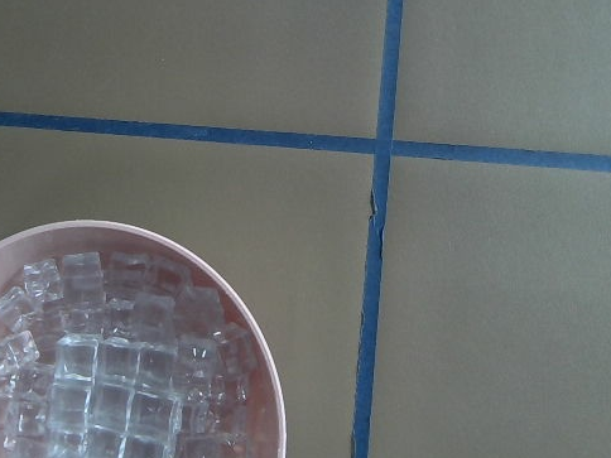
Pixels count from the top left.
1. Is the ice cube at pixel (14, 309) too wide to grasp if the fingers open to 1 centimetre? True or false?
true
2. Please say which way the ice cube at pixel (14, 309) must be moved horizontally for it to be centred in this photo.
right
